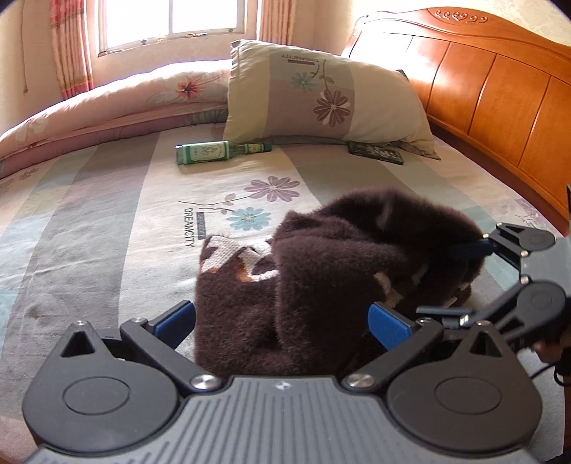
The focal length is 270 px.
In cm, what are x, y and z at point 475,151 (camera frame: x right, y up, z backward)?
(79.4, 36.1, -87.2)

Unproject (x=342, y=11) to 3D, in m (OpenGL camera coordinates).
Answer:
(0.517, 2.097, -1.765)

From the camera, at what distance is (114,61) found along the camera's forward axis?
1.824m

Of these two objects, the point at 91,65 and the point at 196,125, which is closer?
the point at 196,125

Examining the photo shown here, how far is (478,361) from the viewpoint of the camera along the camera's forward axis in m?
0.061

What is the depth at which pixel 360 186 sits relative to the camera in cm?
59.6

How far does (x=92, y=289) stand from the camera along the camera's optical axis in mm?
332

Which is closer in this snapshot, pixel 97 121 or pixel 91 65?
pixel 97 121

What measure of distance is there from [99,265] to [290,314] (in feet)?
1.196

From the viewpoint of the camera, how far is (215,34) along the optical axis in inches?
78.09

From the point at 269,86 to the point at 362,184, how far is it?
39.4 centimetres

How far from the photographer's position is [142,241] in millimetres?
421

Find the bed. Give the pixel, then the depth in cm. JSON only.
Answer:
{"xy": [107, 221], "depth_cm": 45.8}

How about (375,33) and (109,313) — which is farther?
(375,33)

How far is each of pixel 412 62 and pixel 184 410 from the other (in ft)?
5.260

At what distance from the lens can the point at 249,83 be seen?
0.692m

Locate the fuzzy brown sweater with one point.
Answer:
[332,282]

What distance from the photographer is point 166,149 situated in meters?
0.727

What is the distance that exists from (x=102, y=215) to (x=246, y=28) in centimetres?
255.0
